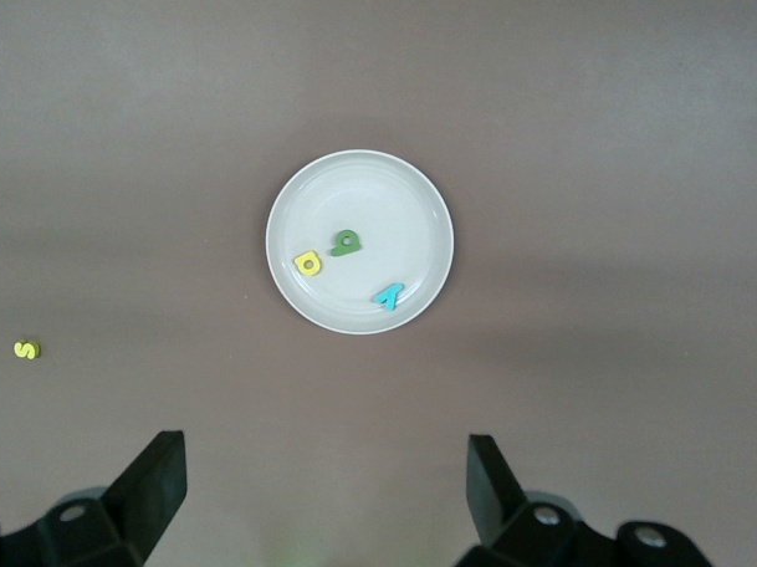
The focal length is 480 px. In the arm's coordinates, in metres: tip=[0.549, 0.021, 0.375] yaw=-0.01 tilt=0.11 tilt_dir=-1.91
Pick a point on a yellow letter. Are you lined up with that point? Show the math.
Yellow letter: pixel (308, 264)
Where the gripper would land: (360, 250)
Gap right in the image ≈ -0.057 m
Gap up in the image ≈ -0.014 m
Image right, in the arm's axes = (cos(yaw), sin(yaw)) = (cos(-0.01), sin(-0.01)) = (1.000, -0.010)
Image up, in the arm's axes = (-sin(yaw), cos(yaw)) = (0.010, 1.000)
Move = gap right * image right + gap up * image up = -0.057 * (1.000, -0.010) + (-0.014) * (0.010, 1.000) = (-0.057, -0.013) m
Target = tip + move = (0.549, 0.021) + (-0.057, -0.013) = (0.492, 0.008) m
Distance to move = sqrt((-0.057)^2 + (-0.013)^2) = 0.058 m
Lined up (within 0.02 m)? 0.058 >= 0.02, so no
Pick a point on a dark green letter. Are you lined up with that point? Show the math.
Dark green letter: pixel (348, 240)
Where the gripper would land: (360, 250)
Gap right in the image ≈ -0.013 m
Gap up in the image ≈ 0.012 m
Image right, in the arm's axes = (cos(yaw), sin(yaw)) = (cos(-0.01), sin(-0.01)) = (1.000, -0.010)
Image up, in the arm's axes = (-sin(yaw), cos(yaw)) = (0.010, 1.000)
Move = gap right * image right + gap up * image up = -0.013 * (1.000, -0.010) + 0.012 * (0.010, 1.000) = (-0.013, 0.012) m
Target = tip + move = (0.549, 0.021) + (-0.013, 0.012) = (0.536, 0.033) m
Distance to move = sqrt((-0.013)^2 + 0.012^2) = 0.018 m
Lined up (within 0.02 m)? 0.018 < 0.02, so yes
